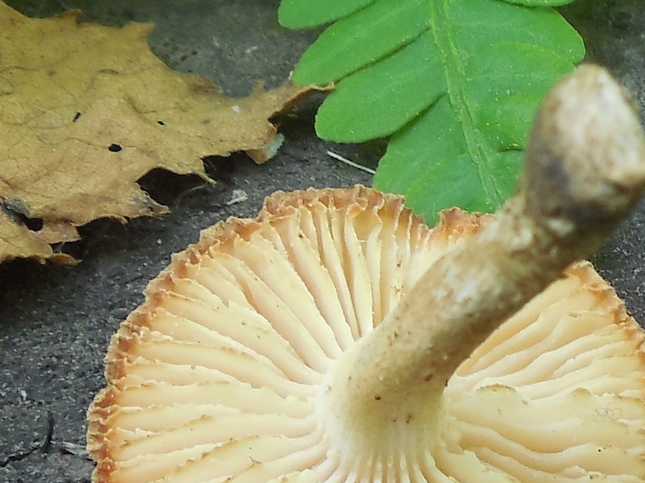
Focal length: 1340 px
1. What distance separates the central stem attachment from the camera?
[A] 0.091 meters
[B] 0.194 meters
[A]
2. Please tell me the depth of the spot at pixel (400,145) as seen from the camera.
[A] 0.272 meters
[B] 0.066 meters
[C] 0.134 meters
[D] 0.553 meters
[C]
3. For this image, determine the depth of the mushroom.
[A] 0.111 meters
[B] 0.079 meters
[A]
4. does the camera sit more than 0.08 meters from the spot at pixel (351,75)
[A] Yes
[B] No
[A]
5. how far away is the spot at pixel (608,401) from the camera in this shot
[A] 0.120 meters
[B] 0.175 meters
[A]
6. What distance separates the spot at pixel (329,50) from the camera?
[A] 0.135 meters
[B] 0.080 meters
[C] 0.390 meters
[D] 0.230 meters
[A]
